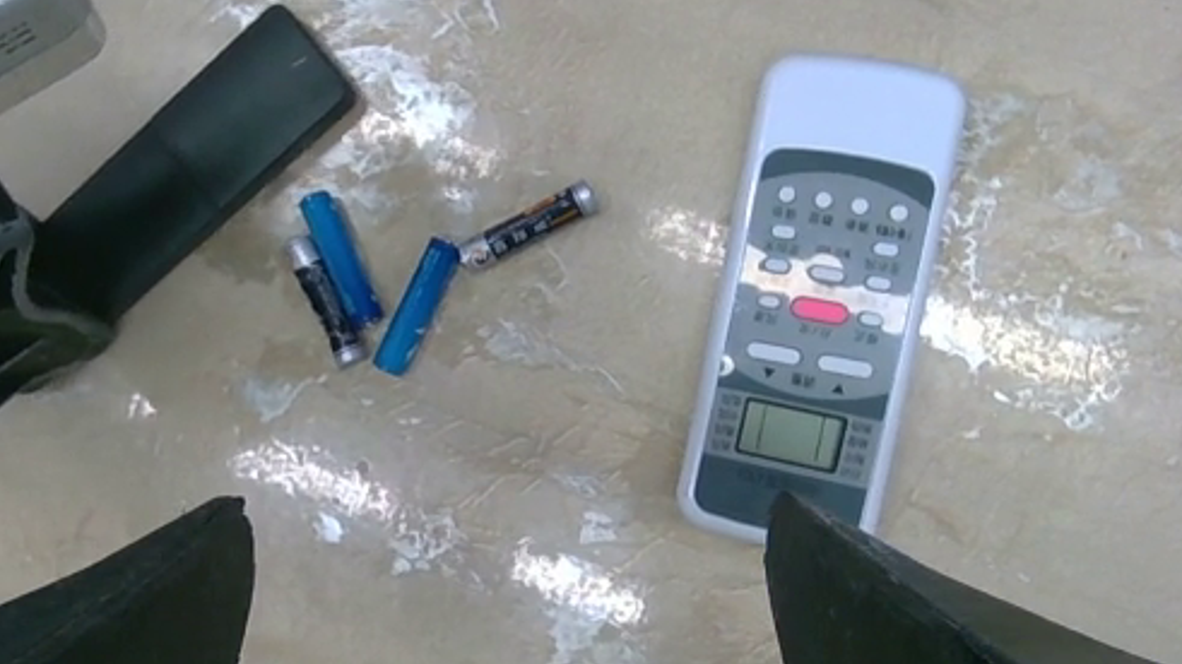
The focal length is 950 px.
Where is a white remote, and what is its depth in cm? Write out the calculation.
Location: (850, 159)
Endpoints: (723, 281), (918, 323)
Apparent span = √((918 - 723)² + (323 - 281)²) = 199 px
Physical span ≈ 5.2 cm
Depth = focal length × physical span / apparent span = 950 × 5.2 / 199 = 24.8 cm
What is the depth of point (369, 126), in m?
0.292
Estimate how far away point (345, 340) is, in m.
0.287
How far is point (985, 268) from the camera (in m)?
0.260
